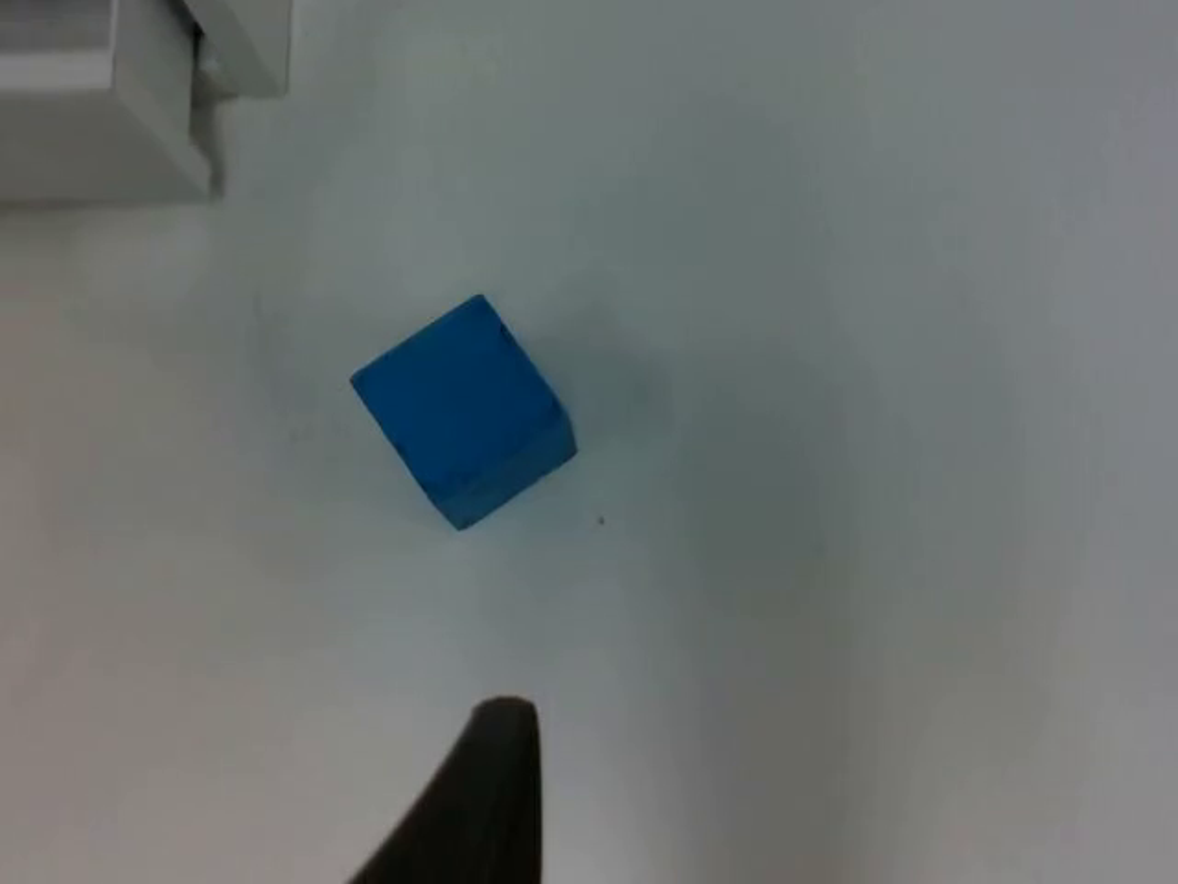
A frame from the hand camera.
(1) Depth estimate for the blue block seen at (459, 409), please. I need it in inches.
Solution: Somewhere near 13.3 in.
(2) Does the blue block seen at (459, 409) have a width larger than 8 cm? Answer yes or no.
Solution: no
